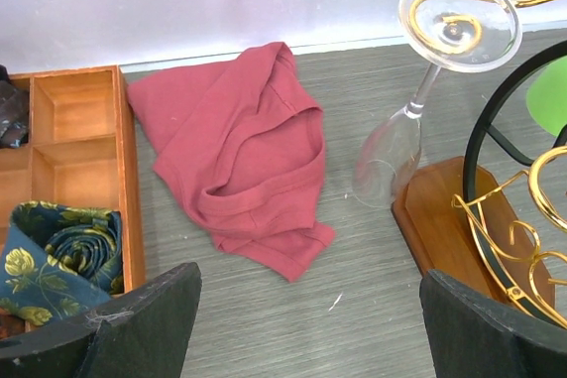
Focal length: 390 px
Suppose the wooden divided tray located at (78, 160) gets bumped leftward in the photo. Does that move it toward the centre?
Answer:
No
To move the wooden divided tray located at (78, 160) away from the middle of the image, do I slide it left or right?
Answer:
Left
